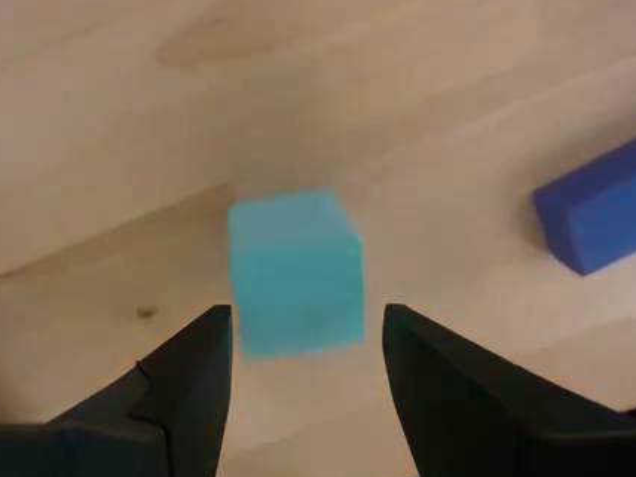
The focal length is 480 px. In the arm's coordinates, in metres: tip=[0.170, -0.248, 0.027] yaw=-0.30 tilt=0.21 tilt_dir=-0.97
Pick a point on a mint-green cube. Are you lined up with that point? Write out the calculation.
Mint-green cube: pixel (293, 274)
Where the gripper would land: (288, 298)
Error right in the image: about 0.001 m
Error up in the image: about 0.007 m
Image right, in the arm's axes = (cos(yaw), sin(yaw)) = (cos(-0.30), sin(-0.30)) = (0.955, -0.296)
Image up, in the arm's axes = (-sin(yaw), cos(yaw)) = (0.296, 0.955)
Move = error right * image right + error up * image up = 0.001 * (0.955, -0.296) + 0.007 * (0.296, 0.955) = (0.003, 0.006) m
New position = tip + move = (0.170, -0.248) + (0.003, 0.006) = (0.173, -0.242) m
Distance to move = sqrt(0.003^2 + 0.006^2) = 0.007 m
Lined up (within 0.02 m)? 0.007 < 0.02, so yes
